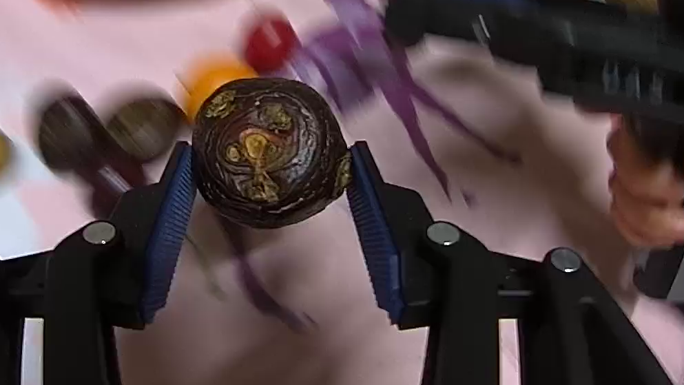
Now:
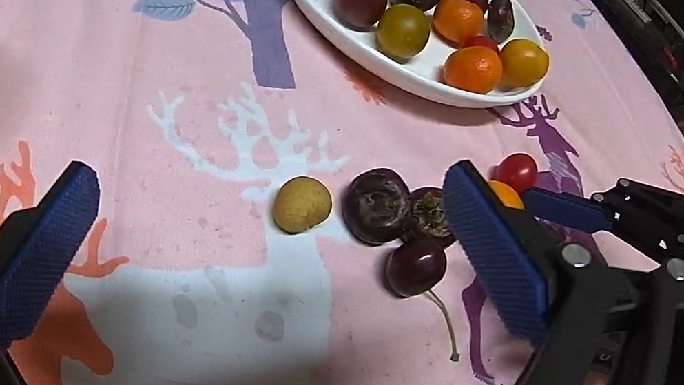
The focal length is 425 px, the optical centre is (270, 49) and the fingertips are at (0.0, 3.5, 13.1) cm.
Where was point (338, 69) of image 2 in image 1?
out of view
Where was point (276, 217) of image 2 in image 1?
out of view
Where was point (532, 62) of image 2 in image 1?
out of view
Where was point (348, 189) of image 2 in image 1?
[38, 124]
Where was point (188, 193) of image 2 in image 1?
out of view
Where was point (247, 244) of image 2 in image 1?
out of view
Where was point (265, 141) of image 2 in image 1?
out of view
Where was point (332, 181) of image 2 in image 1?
[22, 118]
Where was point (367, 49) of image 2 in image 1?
out of view
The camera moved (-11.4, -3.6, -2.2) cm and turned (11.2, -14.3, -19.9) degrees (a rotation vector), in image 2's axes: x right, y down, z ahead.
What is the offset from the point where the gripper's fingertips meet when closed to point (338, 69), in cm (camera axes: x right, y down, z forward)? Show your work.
Same point in image 1: out of view, so can't triangulate
Depth ≈ 27.2 cm
Right of the camera = (x - centre x) · depth / focal length = (338 - 270) · 27.2 / 425 = 4.4 cm
Down from the camera = (y - centre y) · depth / focal length = (69 - 49) · 27.2 / 425 = 1.3 cm
From the fingertips = (right, down, depth) - fingertips = (4.4, 1.3, 27.2) - (0.0, 3.5, 13.1) = (4.4, -2.2, 14.1) cm
Between the fingers? no
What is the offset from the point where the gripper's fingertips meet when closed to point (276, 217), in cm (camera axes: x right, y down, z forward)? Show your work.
Same point in image 1: out of view, so can't triangulate
Depth ≈ 18.5 cm
Right of the camera ≈ 0.3 cm
Down from the camera ≈ 7.7 cm
From the fingertips = (right, down, depth) - fingertips = (0.3, 7.7, 18.5) - (0.0, 3.5, 13.1) = (0.3, 4.2, 5.4) cm
Between the fingers? no
